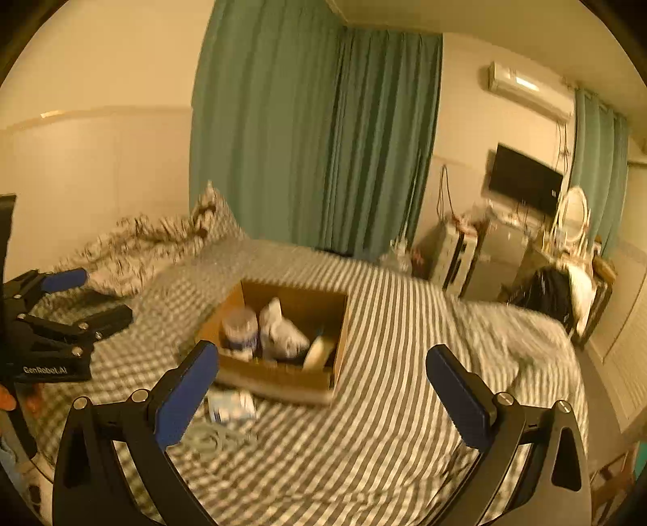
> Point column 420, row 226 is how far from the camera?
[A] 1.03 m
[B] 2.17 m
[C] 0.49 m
B
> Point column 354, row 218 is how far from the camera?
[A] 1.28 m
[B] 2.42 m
B
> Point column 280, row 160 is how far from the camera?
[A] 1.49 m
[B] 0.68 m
A
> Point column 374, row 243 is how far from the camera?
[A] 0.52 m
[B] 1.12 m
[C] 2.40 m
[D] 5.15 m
C
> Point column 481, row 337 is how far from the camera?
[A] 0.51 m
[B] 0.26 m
A
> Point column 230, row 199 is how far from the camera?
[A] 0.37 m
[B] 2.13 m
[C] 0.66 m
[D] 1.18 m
D
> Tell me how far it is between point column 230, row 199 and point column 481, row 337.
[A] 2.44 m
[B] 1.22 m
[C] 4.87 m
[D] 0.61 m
B
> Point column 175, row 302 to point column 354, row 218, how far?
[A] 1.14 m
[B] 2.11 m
B
